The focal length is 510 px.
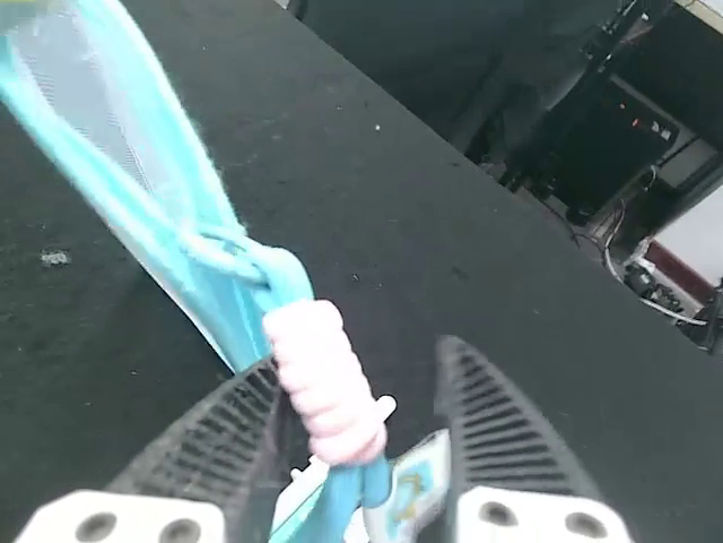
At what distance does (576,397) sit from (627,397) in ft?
0.142

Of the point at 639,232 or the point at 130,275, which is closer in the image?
the point at 130,275

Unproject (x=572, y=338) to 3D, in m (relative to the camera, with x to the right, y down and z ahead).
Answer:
(0.165, 0.056, 0.391)

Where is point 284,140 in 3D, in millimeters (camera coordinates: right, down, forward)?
(-58, -102, 422)

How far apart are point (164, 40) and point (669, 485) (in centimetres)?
52.1

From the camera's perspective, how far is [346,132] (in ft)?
1.466

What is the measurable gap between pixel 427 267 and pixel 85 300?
0.764 ft

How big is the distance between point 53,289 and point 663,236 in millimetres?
1558

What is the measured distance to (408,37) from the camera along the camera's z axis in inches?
29.91

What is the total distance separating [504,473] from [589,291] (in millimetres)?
378

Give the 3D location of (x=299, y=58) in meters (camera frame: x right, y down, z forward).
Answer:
(-0.052, -0.194, 0.484)

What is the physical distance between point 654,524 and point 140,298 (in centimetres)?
35.5

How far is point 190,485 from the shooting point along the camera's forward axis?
3.24 inches

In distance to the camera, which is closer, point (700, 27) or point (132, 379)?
point (132, 379)

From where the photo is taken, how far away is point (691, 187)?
1.330 metres

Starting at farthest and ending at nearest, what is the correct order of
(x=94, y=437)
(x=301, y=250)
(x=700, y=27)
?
1. (x=700, y=27)
2. (x=301, y=250)
3. (x=94, y=437)

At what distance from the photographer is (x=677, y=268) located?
4.760ft

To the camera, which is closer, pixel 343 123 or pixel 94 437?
pixel 94 437

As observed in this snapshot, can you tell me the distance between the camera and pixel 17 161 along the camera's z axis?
0.346m

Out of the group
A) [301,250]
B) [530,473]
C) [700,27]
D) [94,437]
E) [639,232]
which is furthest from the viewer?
[639,232]

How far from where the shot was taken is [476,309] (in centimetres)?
38.2

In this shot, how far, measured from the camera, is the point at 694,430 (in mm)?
374

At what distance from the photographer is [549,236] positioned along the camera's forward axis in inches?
17.47
